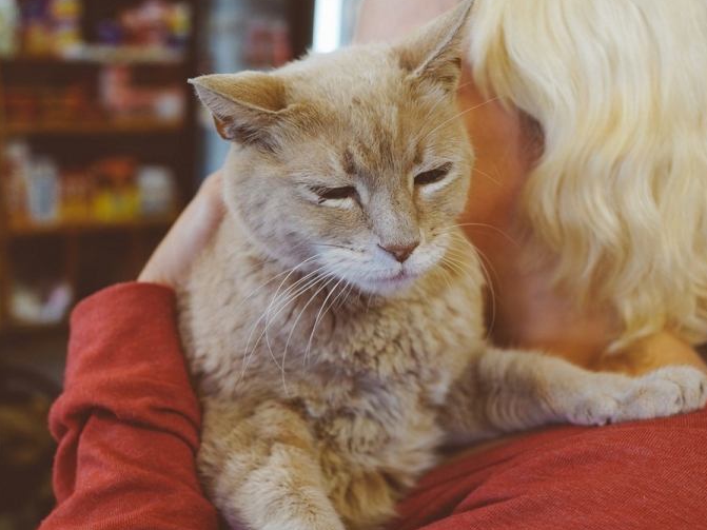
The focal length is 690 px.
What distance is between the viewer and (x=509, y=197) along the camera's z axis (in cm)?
109

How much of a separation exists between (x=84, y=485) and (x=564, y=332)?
766 millimetres

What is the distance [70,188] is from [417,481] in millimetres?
3009

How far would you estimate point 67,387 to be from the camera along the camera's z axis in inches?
36.8

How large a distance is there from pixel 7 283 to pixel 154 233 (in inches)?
31.0

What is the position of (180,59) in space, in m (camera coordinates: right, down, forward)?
(-0.92, -1.09, 3.66)

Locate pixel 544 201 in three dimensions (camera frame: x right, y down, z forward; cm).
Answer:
(29, -10, 103)

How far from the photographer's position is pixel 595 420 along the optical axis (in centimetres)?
95

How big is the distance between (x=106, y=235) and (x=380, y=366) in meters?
3.22

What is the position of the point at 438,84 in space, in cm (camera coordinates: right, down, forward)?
(11, -24, 92)

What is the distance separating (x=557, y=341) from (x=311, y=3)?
252cm

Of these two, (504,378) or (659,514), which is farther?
(504,378)

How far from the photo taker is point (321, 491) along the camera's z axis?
0.88 m

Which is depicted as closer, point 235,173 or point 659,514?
point 659,514

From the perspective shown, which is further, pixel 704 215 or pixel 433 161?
pixel 704 215

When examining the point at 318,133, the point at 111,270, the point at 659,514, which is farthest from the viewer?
the point at 111,270

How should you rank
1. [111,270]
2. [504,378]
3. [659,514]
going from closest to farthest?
1. [659,514]
2. [504,378]
3. [111,270]

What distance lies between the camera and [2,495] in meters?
2.11

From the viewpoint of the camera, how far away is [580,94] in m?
0.99

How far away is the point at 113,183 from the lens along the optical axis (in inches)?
143

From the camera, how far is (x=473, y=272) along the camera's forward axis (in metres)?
1.02

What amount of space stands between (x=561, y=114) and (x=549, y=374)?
1.25 feet

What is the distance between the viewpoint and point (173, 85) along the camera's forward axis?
12.4ft
